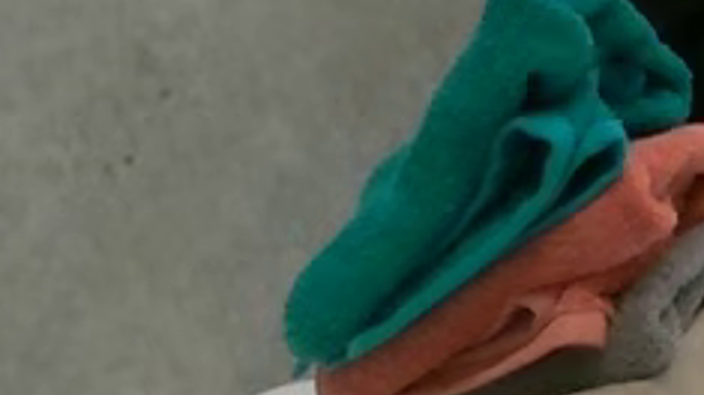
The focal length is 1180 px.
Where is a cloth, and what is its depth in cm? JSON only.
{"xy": [564, 73], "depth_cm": 49.7}
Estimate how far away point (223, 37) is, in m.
1.02
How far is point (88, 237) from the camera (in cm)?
84.6
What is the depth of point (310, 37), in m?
1.13
